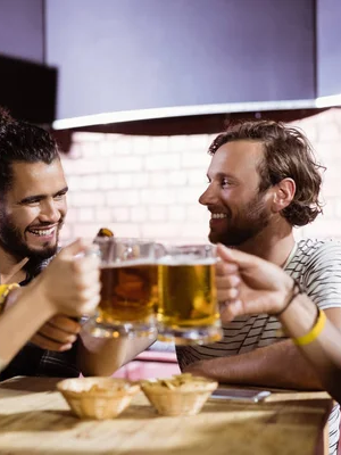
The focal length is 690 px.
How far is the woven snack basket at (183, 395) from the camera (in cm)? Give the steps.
Endpoints: (143, 393), (217, 384)
Actual size: about 15.6 cm
Size in pixels = sqrt((217 - 143)^2 + (393 - 384)^2) = 75 px
Depth = focal length * actual size / size in pixels = 690 * 15.6 / 75 = 143.5 cm
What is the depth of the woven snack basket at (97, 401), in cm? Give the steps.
Endpoints: (57, 390), (139, 390)
Actual size: about 16.9 cm
Size in pixels = 139 - 57 = 82 px
Depth = focal length * actual size / size in pixels = 690 * 16.9 / 82 = 142.2 cm
